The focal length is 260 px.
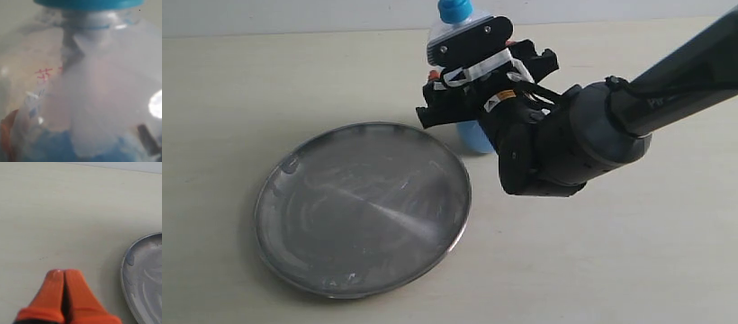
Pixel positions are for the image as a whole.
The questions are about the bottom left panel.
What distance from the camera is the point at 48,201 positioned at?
0.490 meters

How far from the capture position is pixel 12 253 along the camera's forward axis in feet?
1.211

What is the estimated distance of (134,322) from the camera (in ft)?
1.044

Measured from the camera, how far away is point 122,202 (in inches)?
20.89

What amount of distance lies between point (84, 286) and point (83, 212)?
385mm

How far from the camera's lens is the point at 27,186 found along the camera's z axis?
20.63 inches

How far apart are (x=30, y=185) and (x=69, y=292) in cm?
46.4

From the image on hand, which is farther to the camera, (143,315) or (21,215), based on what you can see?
(21,215)

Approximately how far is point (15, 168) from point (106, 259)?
0.325m

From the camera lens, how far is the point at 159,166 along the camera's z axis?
2.180 feet

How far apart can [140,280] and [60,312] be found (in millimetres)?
288

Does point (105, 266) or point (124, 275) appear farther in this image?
point (105, 266)

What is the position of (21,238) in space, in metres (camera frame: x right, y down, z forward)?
(-0.091, -0.007, 0.398)

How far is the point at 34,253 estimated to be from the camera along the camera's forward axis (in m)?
0.376

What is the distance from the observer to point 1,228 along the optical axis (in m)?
0.407

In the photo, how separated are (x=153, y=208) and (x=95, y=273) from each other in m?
0.233

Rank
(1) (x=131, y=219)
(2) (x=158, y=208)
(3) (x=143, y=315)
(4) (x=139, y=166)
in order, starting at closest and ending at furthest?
1. (3) (x=143, y=315)
2. (1) (x=131, y=219)
3. (2) (x=158, y=208)
4. (4) (x=139, y=166)

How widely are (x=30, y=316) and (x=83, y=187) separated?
49.5 centimetres

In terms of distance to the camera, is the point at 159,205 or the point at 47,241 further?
the point at 159,205

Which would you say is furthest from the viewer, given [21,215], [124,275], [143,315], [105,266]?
[21,215]

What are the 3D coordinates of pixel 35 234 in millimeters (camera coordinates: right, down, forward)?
(-72, -14, 411)

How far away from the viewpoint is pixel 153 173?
66.4cm

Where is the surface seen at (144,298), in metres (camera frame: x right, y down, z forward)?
(0.078, 0.067, 0.341)
